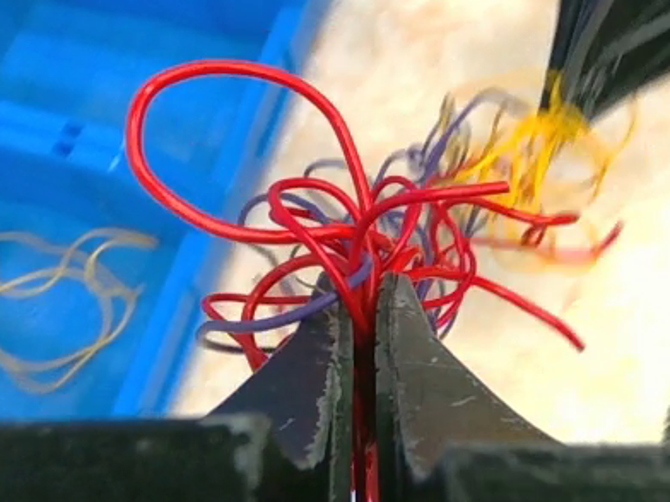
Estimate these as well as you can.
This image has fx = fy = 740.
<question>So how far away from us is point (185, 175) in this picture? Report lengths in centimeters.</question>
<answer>About 39.1 cm</answer>
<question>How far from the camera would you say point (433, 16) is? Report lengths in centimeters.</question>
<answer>About 49.1 cm</answer>
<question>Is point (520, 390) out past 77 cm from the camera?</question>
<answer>No</answer>
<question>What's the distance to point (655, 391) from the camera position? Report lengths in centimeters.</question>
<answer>About 39.4 cm</answer>
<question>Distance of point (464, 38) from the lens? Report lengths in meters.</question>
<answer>About 0.482 m</answer>
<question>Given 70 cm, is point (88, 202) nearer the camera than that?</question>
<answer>Yes</answer>
